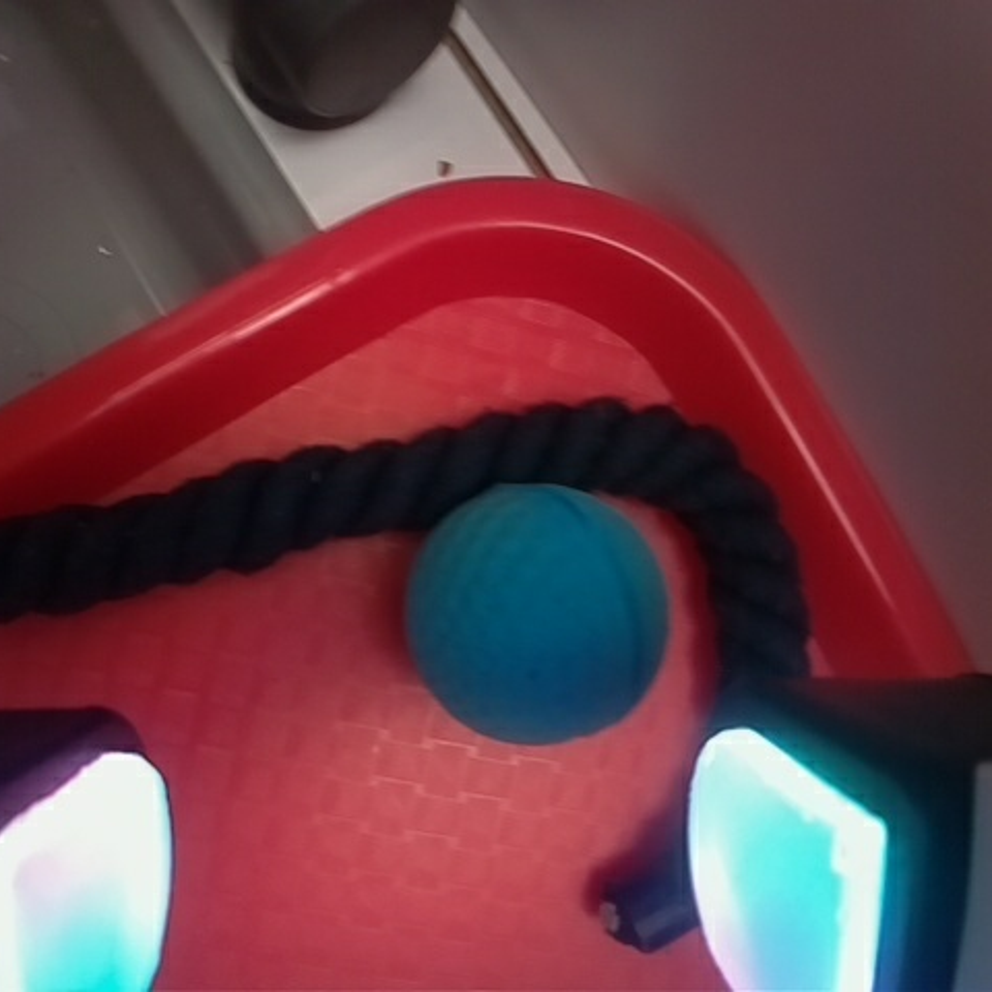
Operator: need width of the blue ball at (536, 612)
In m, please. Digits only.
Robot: 0.040
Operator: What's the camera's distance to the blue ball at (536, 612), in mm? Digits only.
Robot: 100
